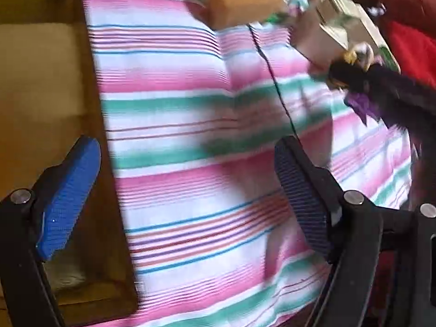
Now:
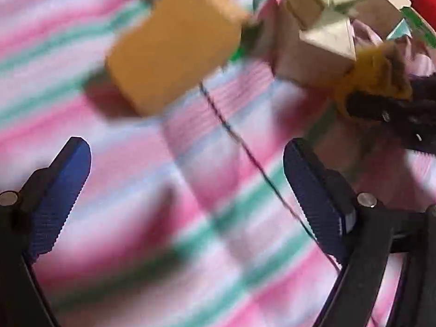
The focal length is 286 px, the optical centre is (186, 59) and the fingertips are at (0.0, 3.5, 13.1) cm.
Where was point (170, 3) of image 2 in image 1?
out of view
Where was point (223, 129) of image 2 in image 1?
[256, 50]
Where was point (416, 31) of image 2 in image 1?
[386, 59]
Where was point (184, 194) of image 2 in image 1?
[224, 74]
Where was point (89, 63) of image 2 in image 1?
out of view
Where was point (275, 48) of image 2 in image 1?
[295, 28]
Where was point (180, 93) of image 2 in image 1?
[235, 24]
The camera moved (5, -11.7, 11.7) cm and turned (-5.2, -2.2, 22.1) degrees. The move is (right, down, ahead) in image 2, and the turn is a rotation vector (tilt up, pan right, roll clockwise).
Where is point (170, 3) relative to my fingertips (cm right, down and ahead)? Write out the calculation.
In image 1: out of view, so can't triangulate
Estimated depth ≈ 18.2 cm
Right of the camera = (x - centre x) * depth / focal length = (170 - 186) * 18.2 / 286 = -1.0 cm
Down from the camera = (y - centre y) * depth / focal length = (3 - 59) * 18.2 / 286 = -3.6 cm
From the fingertips = (right, down, depth) - fingertips = (-1.0, -3.6, 18.2) - (0.0, 3.5, 13.1) = (-1.0, -7.1, 5.1) cm
Between the fingers? no
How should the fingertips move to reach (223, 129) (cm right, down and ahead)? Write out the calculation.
In image 1: (256, 50)
Lens distortion: small
With the camera's turn undone = (256, 50) rotated by (5.2, 2.2, -22.1) degrees = (255, -4)
Shift in y = -4 - 129 = -133 px
Pixels from centre = -4 - 59 = -63 px
Depth = (focal length * move down - pixels from centre * move ahead) / shift = (286 * (-11.7) - (-63) * 11.7) / (-133) = (-3346.2 - (-737.1)) / (-133) = -2609.1 / (-133) = 19.6 cm
Right of the camera = (x - centre x) * depth / focal length = (223 - 186) * 19.6 / 286 = 2.5 cm
Down from the camera = (y - centre y) * depth / focal length = (129 - 59) * 19.6 / 286 = 4.8 cm
From the fingertips = (right, down, depth) - fingertips = (2.5, 4.8, 19.6) - (0.0, 3.5, 13.1) = (2.5, 1.3, 6.5) cm
Between the fingers? no
